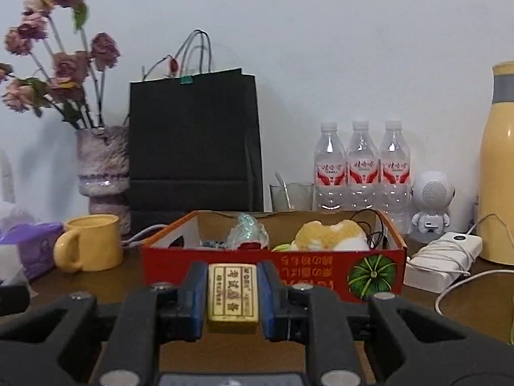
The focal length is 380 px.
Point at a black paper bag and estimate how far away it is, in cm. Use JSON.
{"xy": [196, 155], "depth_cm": 70.2}
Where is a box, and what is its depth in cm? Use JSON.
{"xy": [356, 274], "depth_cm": 40.7}
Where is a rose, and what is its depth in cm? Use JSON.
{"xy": [105, 54], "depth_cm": 66.9}
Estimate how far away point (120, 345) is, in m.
0.07
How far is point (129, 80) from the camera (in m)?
0.85
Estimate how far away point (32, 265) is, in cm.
51.6
